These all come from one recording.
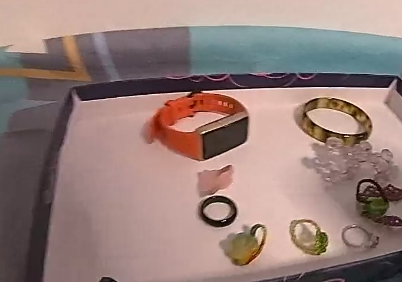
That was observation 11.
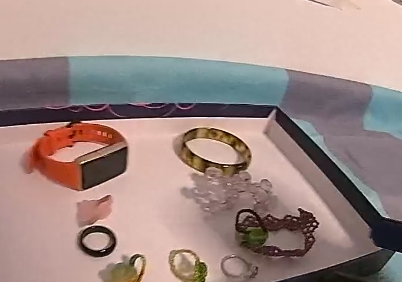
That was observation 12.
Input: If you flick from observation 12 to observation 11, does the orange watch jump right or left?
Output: right
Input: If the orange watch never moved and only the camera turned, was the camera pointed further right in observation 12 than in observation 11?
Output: yes
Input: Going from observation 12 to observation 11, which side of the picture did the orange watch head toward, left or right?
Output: right
